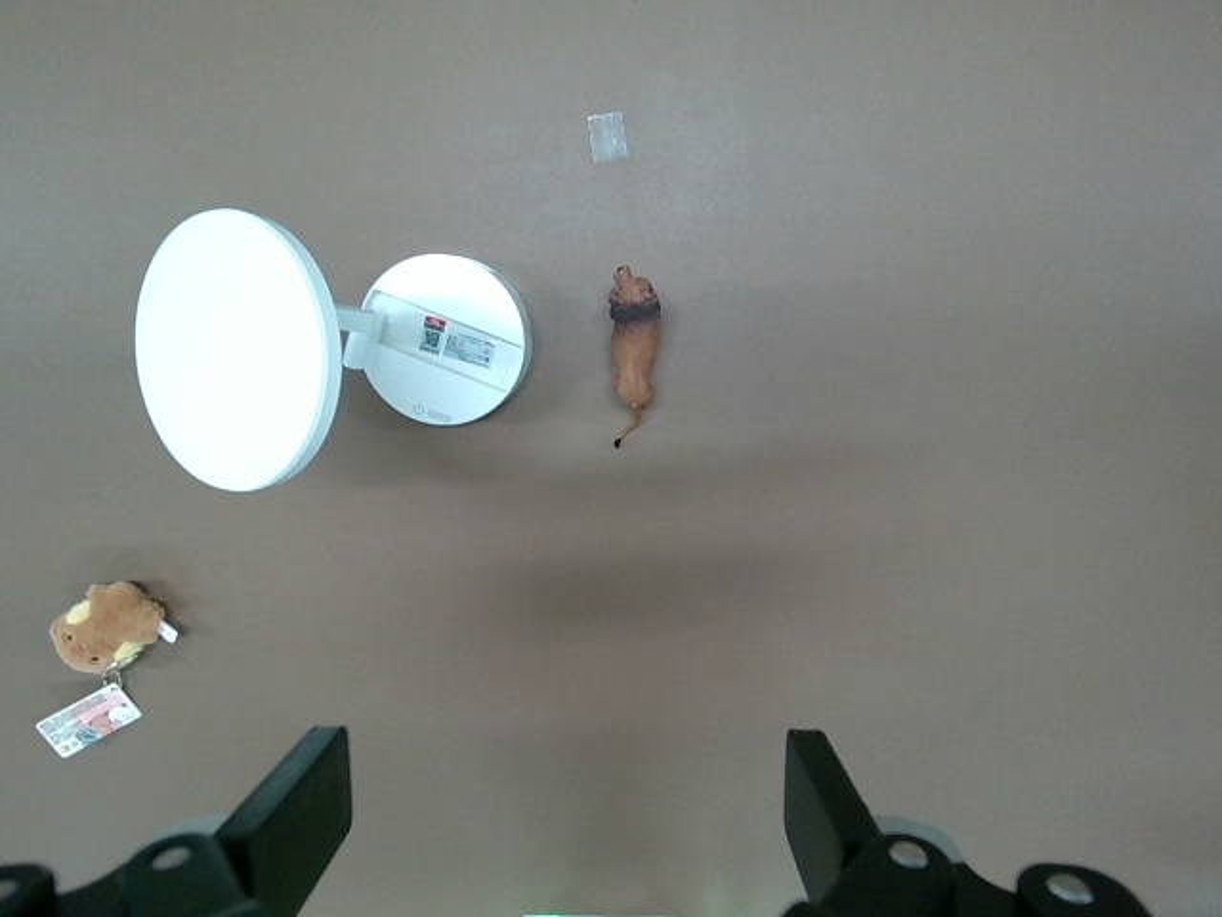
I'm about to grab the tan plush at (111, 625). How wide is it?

Maybe 7.8 cm.

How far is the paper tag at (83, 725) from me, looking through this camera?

Somewhere near 61.7 cm.

